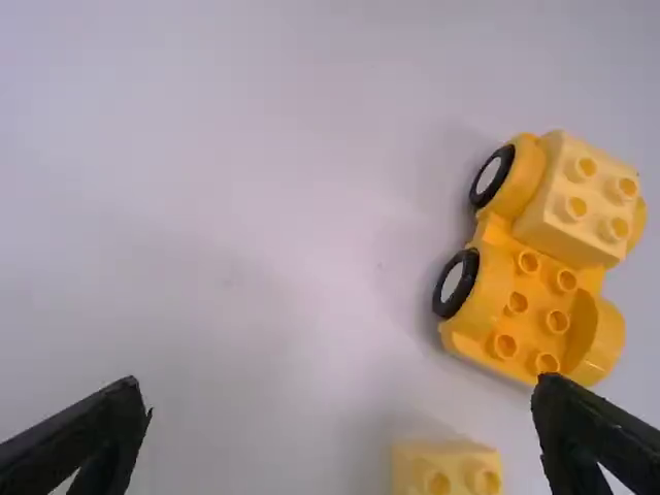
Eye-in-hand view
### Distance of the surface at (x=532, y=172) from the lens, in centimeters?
14.5 cm.

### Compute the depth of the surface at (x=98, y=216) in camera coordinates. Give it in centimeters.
14.7 cm.

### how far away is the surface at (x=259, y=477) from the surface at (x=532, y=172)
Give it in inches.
5.7 in.

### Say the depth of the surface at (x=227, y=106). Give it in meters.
0.167 m.

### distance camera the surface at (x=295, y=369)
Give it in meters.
0.146 m.

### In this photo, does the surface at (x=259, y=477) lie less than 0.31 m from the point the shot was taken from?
Yes.

